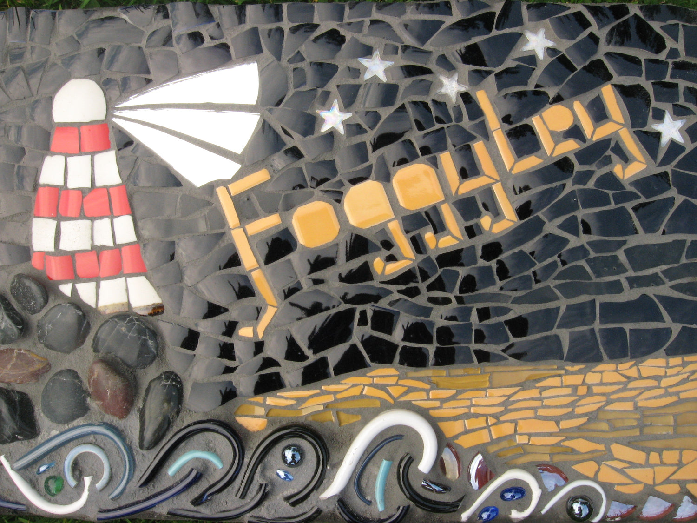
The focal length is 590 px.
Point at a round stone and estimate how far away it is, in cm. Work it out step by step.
Pixel: (160, 408)
Edges: (144, 450), (172, 372)
Size in the image = sqrt((172 - 144)^2 + (450 - 372)^2) = 83 px
Physical size ≈ 6.0 cm
Depth = focal length * physical size / size in the image = 590 * 6.0 / 83 = 42.7 cm
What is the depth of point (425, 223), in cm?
42.4
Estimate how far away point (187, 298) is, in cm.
43.1
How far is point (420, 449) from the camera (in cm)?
42.7
